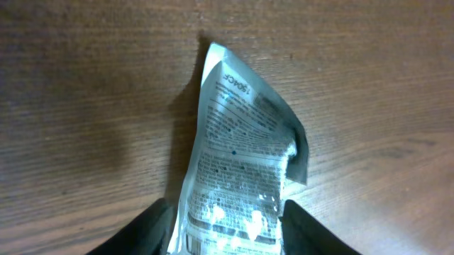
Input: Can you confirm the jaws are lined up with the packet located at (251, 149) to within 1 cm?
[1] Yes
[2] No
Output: 2
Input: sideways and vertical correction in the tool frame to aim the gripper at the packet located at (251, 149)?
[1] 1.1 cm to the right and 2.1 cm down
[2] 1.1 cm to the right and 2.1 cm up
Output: 2
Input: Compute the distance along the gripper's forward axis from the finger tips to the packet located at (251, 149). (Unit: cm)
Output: 1.4 cm.
